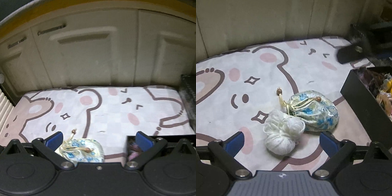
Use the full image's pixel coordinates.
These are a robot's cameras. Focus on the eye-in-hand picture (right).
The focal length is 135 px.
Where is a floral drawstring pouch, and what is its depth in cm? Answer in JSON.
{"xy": [316, 113], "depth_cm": 21.8}
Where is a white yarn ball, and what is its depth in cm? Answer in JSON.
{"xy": [282, 136], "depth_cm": 19.4}
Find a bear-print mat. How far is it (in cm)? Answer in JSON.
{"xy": [214, 100], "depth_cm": 26.6}
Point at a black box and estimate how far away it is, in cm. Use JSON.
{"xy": [371, 113], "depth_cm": 21.9}
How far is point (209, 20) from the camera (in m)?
0.27
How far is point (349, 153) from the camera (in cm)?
7.7
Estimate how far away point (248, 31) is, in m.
0.35
